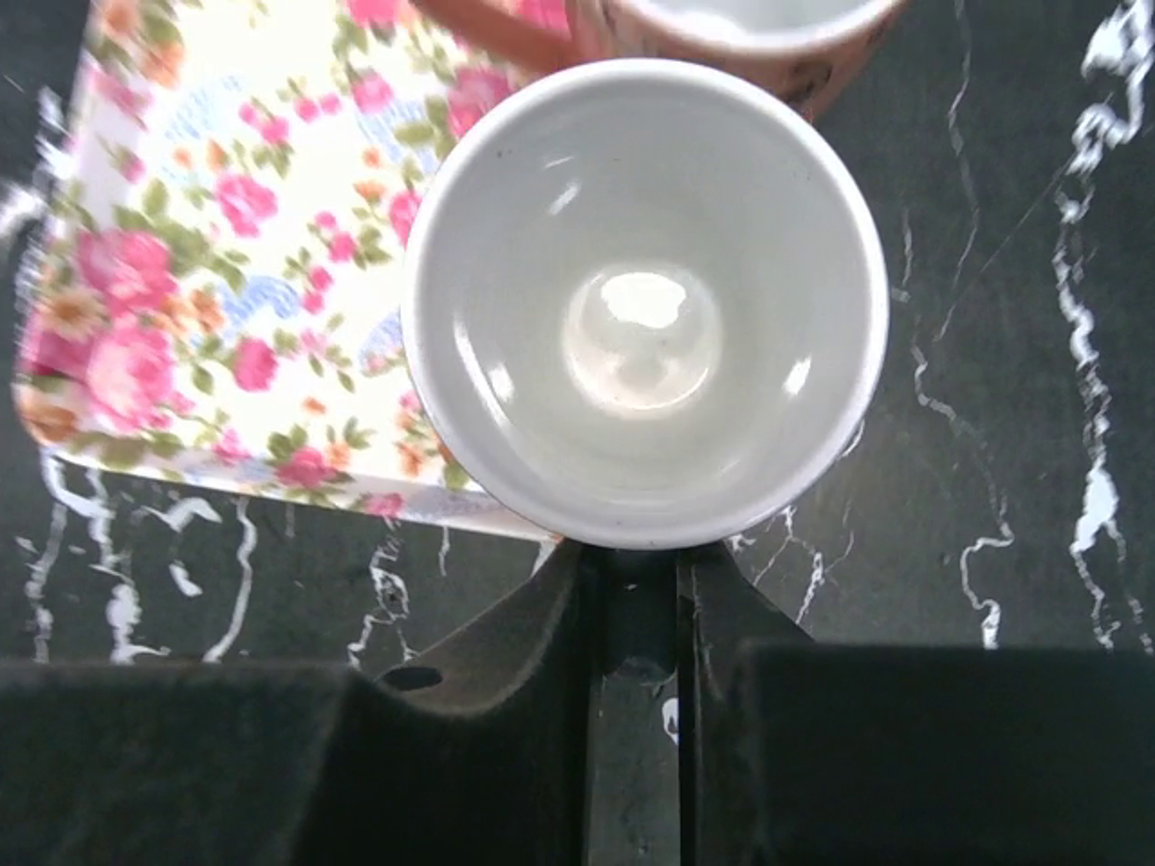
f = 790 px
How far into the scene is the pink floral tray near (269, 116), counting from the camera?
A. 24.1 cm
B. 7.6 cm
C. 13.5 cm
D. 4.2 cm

A

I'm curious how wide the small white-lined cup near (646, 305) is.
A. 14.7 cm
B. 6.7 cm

B

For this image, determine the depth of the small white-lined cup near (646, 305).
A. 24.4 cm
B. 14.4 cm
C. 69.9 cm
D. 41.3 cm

B

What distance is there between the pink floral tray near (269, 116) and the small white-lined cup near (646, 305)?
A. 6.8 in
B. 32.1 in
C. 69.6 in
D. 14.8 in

A

